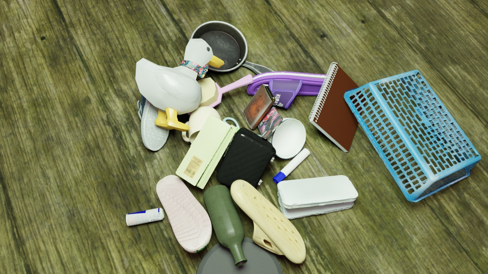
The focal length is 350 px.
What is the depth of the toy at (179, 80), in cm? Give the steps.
Opposite edges: (141, 94), (223, 62)
Physical span ≈ 24.1 cm
Apparent span = √((223 - 141)² + (94 - 62)²) = 88 px
Depth = focal length · physical span / apparent span = 350 · 24.1 / 88 = 95.9 cm
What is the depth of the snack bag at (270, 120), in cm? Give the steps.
Opposite edges: (278, 112), (261, 135)
Physical span ≈ 8.1 cm
Apparent span = √((278 - 261)² + (135 - 112)²) = 29 px
Depth = focal length · physical span / apparent span = 350 · 8.1 / 29 = 97.8 cm
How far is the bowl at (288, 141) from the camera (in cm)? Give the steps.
Opposite edges: (287, 118), (287, 159)
Physical span ≈ 11.8 cm
Apparent span = 159 - 118 = 41 px
Depth = focal length · physical span / apparent span = 350 · 11.8 / 41 = 100.7 cm
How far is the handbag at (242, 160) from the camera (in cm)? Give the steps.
Opposite edges: (257, 134), (227, 187)
Physical span ≈ 16.4 cm
Apparent span = √((257 - 227)² + (187 - 134)²) = 61 px
Depth = focal length · physical span / apparent span = 350 · 16.4 / 61 = 94.1 cm
